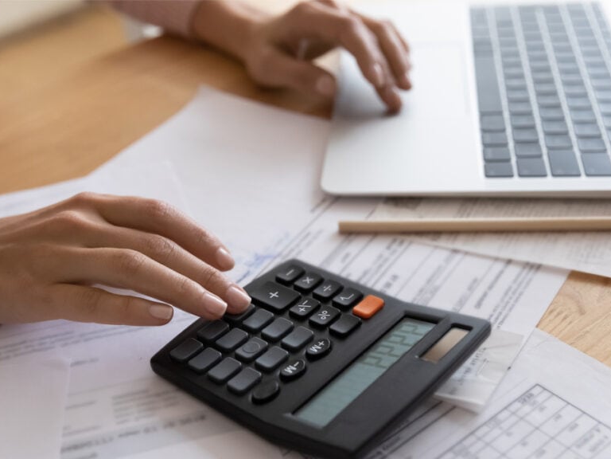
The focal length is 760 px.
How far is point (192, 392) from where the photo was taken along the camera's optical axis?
482 mm

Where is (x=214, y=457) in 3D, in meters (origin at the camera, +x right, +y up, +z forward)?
(-0.05, -0.13, 0.45)

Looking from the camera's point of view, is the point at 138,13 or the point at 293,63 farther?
the point at 138,13

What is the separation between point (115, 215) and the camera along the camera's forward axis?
23.2 inches

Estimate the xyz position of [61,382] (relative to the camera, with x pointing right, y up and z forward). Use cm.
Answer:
(-17, -10, 52)

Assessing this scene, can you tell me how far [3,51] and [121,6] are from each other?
1.75m

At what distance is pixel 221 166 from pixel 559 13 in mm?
457

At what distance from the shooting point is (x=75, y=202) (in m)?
0.60

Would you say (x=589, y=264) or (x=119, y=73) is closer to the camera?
(x=589, y=264)

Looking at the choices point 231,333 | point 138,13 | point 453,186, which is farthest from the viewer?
point 138,13

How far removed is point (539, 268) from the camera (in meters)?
0.58

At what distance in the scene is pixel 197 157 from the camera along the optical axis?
29.9 inches

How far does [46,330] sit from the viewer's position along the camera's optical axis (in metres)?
0.57

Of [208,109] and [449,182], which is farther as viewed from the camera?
[208,109]

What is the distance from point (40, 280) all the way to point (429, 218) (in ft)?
1.01

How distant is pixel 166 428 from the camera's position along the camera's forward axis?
0.47 metres

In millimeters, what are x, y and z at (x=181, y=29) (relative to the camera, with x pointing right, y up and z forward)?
(-158, 255, 978)

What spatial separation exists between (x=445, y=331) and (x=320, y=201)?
231mm

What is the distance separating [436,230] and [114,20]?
2.33 metres

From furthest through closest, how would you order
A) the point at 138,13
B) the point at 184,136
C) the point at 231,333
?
the point at 138,13
the point at 184,136
the point at 231,333

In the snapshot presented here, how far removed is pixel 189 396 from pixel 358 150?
0.32 metres

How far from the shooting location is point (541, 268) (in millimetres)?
574

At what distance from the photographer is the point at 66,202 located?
61 centimetres
